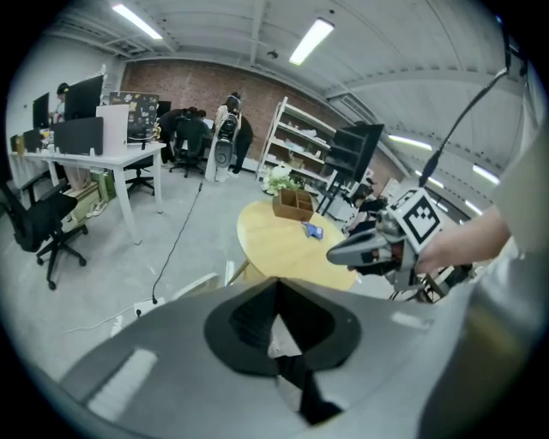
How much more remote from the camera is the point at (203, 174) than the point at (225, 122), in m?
0.73 meters

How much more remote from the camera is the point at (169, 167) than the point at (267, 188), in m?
1.41 meters

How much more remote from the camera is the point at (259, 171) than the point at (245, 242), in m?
2.65 meters

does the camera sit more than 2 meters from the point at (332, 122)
yes

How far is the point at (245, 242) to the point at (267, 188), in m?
0.33 meters

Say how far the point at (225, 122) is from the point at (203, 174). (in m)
1.18 meters

